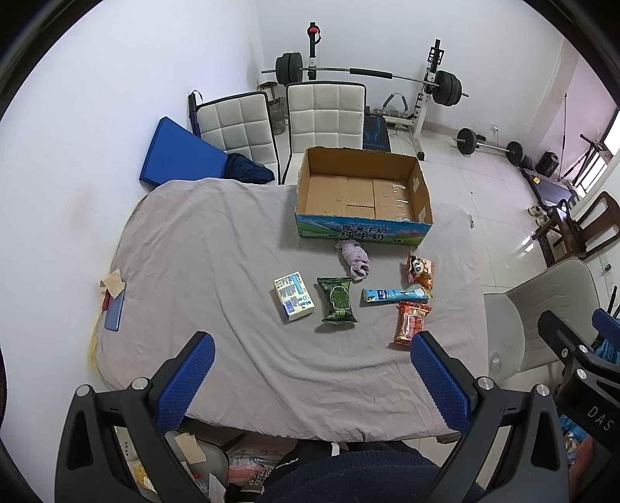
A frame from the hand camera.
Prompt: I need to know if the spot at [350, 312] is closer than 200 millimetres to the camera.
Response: no

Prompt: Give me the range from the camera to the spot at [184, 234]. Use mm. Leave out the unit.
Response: 600

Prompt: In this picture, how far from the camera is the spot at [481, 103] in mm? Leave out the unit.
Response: 1492

